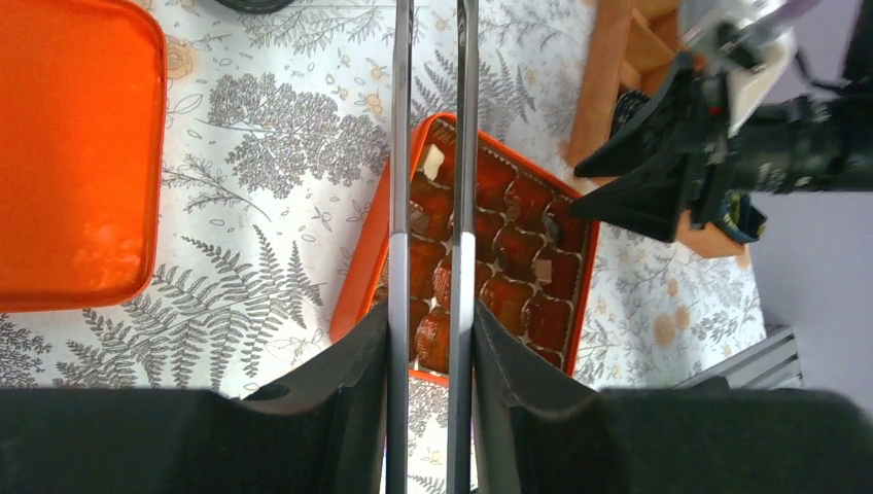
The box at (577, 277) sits 25.8 cm from the gripper's fingertips.
